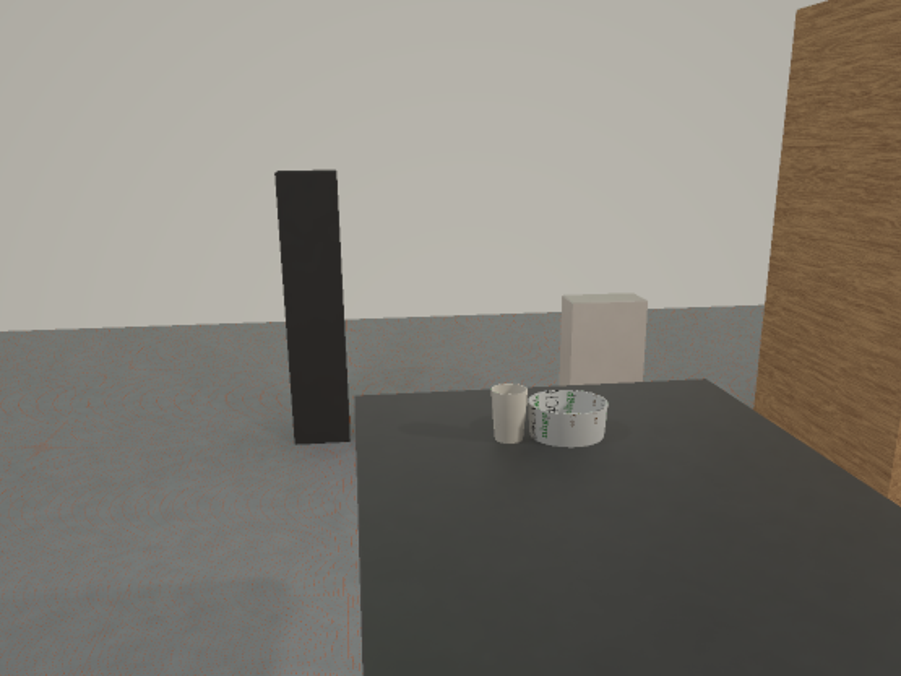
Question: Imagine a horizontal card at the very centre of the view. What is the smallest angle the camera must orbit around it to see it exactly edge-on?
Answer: 14°

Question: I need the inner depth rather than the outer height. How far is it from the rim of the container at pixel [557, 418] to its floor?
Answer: 2 inches

